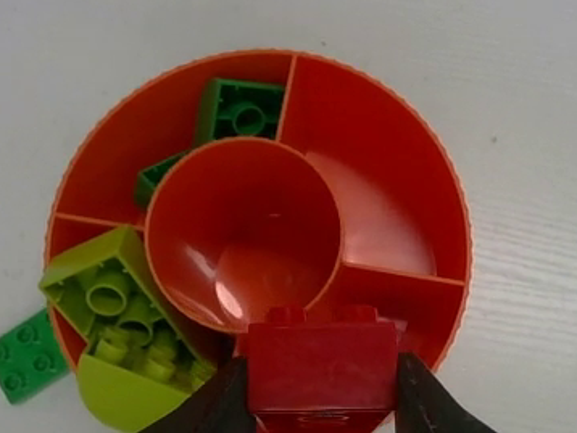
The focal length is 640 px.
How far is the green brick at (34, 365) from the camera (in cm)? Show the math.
Actual size: about 3.1 cm
Edges: (12, 331), (47, 385)
Apparent size = sqrt((47 - 12)^2 + (385 - 331)^2) = 64 px
Distance from the camera = focal length * actual size / apparent size = 640 * 3.1 / 64 = 31.0 cm
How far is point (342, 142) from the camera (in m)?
0.268
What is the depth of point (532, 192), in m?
0.319
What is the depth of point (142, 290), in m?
0.219
